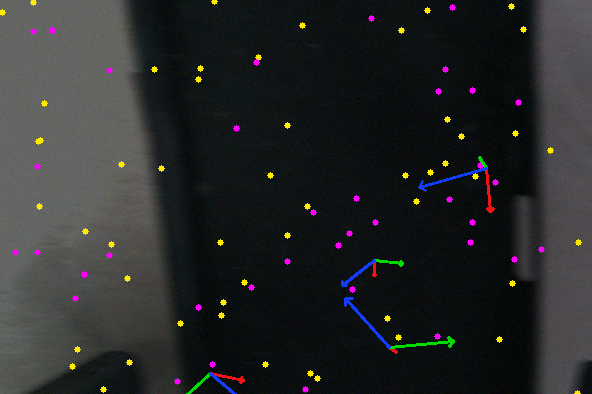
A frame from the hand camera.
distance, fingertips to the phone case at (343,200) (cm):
3.6
